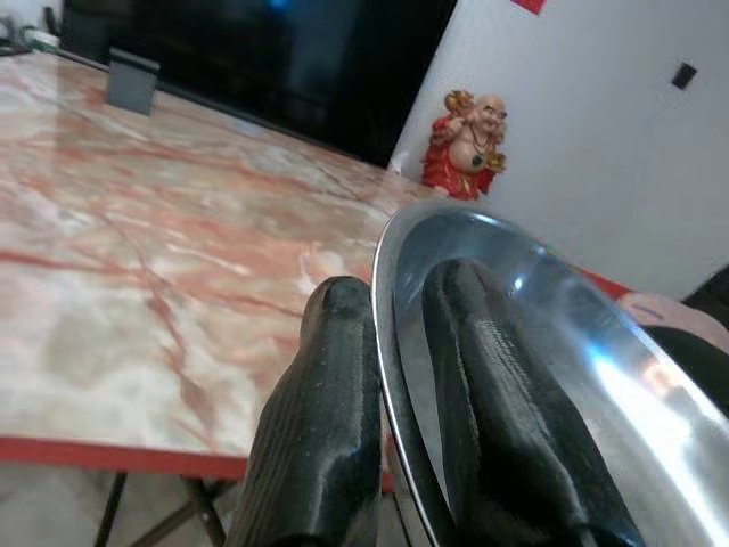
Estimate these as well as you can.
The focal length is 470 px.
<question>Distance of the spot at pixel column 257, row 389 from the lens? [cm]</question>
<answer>About 28.7 cm</answer>
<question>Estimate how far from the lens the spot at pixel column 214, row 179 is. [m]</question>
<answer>About 0.581 m</answer>
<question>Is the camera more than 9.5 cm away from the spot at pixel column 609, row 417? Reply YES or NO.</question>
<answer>YES</answer>
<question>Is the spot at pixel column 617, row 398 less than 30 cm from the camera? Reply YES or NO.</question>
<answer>YES</answer>
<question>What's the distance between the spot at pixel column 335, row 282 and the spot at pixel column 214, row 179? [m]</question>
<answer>About 0.537 m</answer>
